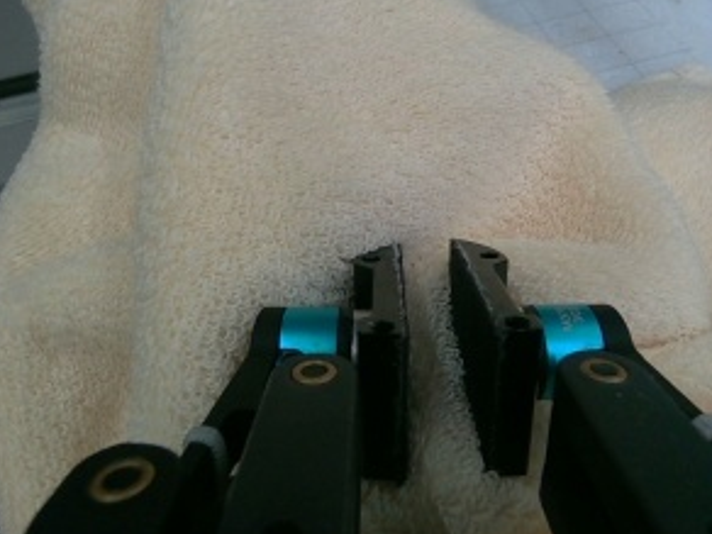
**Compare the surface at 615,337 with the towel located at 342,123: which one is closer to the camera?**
the surface at 615,337

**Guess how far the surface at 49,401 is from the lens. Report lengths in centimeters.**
about 11.8 cm

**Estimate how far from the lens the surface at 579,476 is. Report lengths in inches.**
about 2.4 in

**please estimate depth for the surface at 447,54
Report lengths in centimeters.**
about 15.2 cm

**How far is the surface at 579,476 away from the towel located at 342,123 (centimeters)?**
about 10.2 cm

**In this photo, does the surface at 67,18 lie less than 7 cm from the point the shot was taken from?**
no

